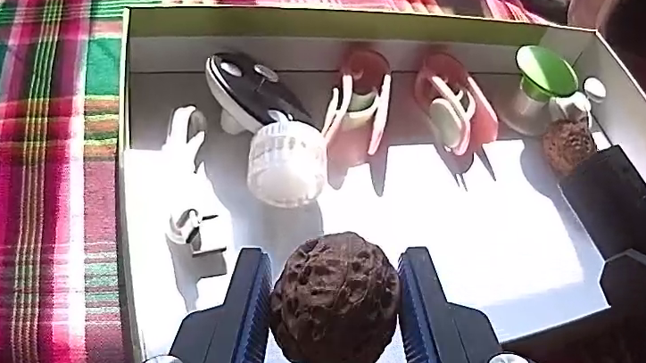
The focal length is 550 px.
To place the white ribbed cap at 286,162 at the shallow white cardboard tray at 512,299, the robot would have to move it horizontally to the right in the image.
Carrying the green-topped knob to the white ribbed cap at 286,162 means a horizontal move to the left in the frame.
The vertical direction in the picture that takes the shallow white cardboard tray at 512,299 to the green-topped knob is up.
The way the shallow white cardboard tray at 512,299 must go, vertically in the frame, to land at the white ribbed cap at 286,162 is up.
